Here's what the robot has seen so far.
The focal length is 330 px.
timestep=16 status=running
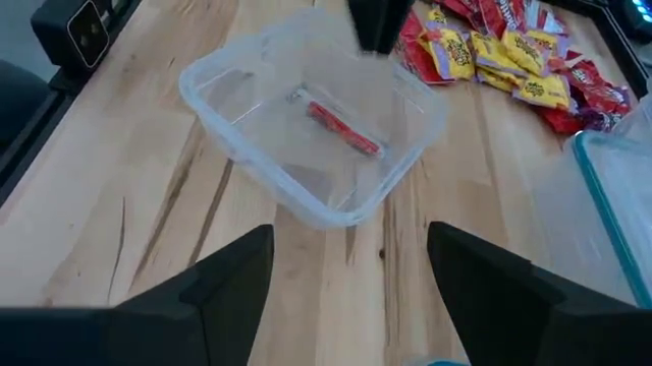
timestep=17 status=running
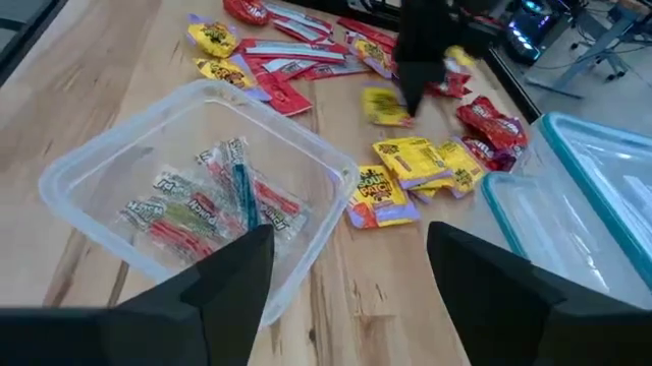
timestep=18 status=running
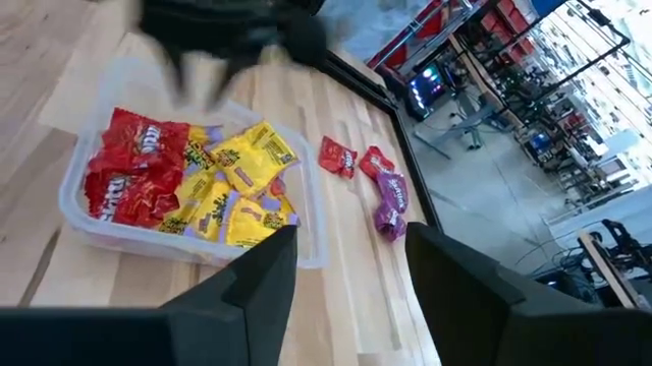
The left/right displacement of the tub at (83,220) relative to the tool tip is 6.5 inches to the left.
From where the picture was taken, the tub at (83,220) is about 8.4 inches away.
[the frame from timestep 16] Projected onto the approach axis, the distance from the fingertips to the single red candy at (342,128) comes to 9.4 inches.
